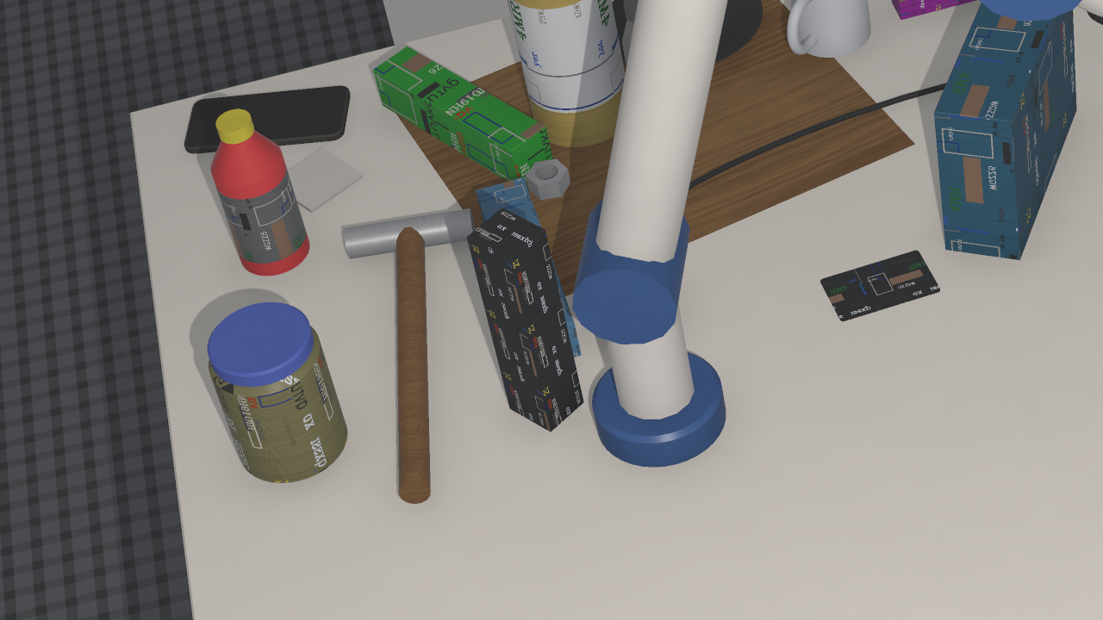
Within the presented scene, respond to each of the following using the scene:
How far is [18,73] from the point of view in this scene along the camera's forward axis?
3.91 m

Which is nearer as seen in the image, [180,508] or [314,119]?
[180,508]

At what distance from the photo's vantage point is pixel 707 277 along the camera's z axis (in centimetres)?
221.3

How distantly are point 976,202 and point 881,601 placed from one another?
375mm

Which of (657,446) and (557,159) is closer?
(657,446)

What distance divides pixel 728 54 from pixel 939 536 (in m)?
0.60

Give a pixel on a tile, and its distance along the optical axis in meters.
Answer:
(320, 179), 2.382 meters

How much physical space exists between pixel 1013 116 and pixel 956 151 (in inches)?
2.37

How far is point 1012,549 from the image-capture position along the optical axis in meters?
1.95

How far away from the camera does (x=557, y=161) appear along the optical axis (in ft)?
7.63

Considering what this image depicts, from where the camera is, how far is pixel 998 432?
6.677ft

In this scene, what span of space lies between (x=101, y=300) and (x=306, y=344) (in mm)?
1515

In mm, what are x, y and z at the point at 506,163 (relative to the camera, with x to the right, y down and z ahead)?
(-40, -128, 2324)

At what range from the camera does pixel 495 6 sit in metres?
3.65

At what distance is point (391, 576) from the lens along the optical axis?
6.664ft

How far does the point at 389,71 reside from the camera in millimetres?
2413

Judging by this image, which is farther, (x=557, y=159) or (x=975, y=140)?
(x=557, y=159)

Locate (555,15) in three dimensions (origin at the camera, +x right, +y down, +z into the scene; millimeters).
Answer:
(3, -250, 2260)
